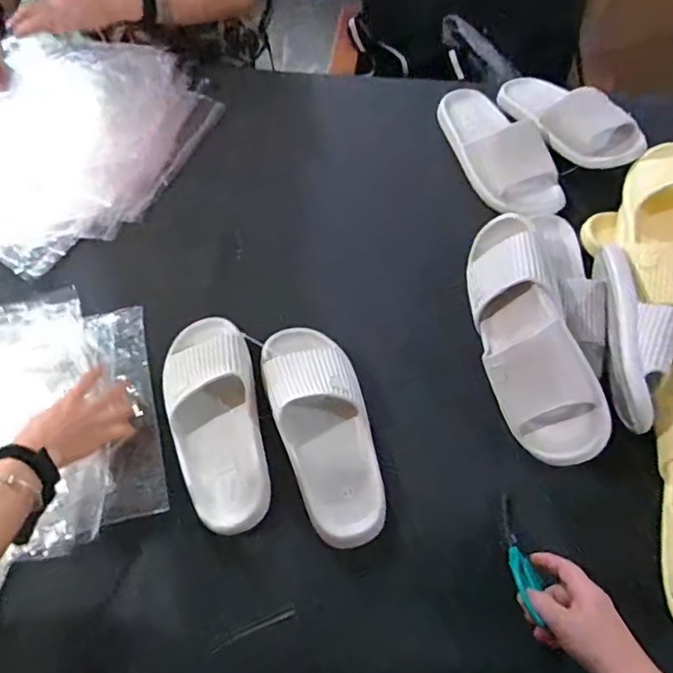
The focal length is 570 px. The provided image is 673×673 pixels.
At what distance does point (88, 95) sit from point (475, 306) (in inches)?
30.61

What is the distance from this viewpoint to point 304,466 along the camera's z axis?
2.179ft

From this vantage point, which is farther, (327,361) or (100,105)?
(100,105)

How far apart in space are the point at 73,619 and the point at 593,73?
2516mm

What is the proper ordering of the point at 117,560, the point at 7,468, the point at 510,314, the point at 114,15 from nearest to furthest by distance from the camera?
the point at 7,468 → the point at 117,560 → the point at 510,314 → the point at 114,15

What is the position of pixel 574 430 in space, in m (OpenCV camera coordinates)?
(0.261, 0.103, 0.627)

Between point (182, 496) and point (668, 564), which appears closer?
point (668, 564)

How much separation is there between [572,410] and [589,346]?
13.2 centimetres

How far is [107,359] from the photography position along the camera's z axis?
29.52 inches

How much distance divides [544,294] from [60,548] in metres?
0.615

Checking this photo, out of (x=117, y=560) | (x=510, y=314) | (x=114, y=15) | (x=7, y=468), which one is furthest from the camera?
(x=114, y=15)

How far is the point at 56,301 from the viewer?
0.778 m

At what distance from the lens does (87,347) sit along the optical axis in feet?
2.458

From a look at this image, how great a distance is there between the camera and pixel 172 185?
93.9 centimetres

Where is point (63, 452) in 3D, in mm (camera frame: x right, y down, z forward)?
(-288, 122, 607)

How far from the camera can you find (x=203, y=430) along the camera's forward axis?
26.84 inches

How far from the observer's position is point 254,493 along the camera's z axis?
66.0 cm

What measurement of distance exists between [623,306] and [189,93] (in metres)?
0.814

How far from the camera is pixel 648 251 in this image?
74.7cm

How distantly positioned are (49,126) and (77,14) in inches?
7.26

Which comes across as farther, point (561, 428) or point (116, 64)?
point (116, 64)

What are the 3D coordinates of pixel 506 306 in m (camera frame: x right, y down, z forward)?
(0.210, -0.037, 0.709)

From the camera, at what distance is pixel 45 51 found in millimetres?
1075
